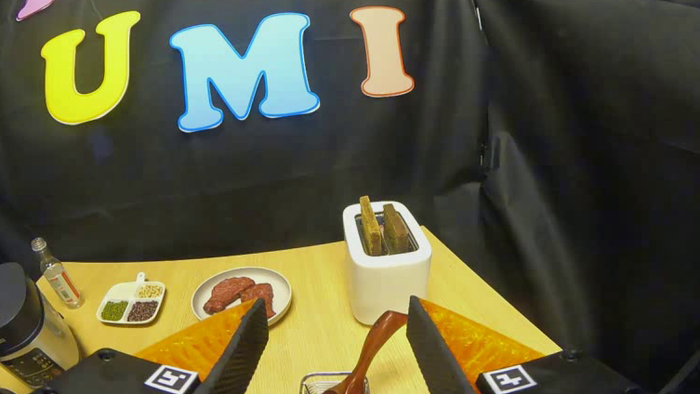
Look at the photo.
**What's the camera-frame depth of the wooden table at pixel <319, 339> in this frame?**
42.9 centimeters

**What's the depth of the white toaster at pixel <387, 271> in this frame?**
40.3 centimeters

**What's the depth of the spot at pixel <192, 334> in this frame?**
9.7 centimeters

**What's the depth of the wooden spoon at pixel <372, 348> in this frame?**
28.1 centimeters

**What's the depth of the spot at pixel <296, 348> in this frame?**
41.1 centimeters

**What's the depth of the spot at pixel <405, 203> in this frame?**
88.6 centimeters

